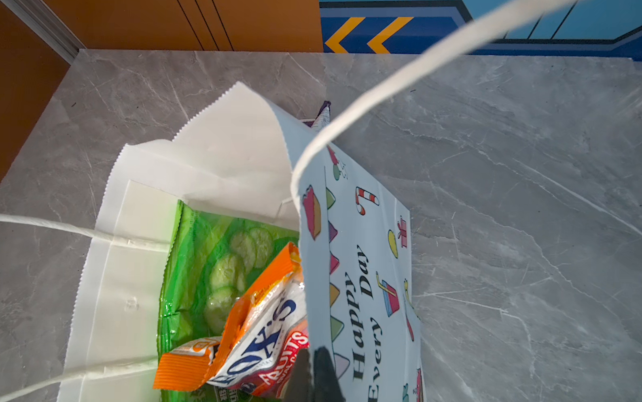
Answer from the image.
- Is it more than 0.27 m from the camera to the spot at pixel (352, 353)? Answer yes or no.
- no
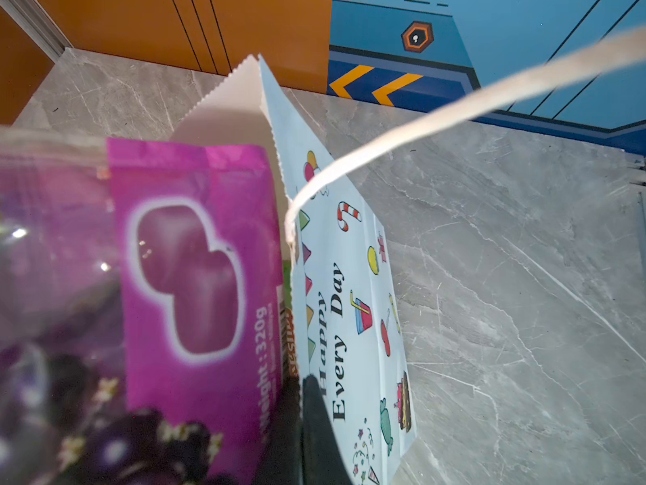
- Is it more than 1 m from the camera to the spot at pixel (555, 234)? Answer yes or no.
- no
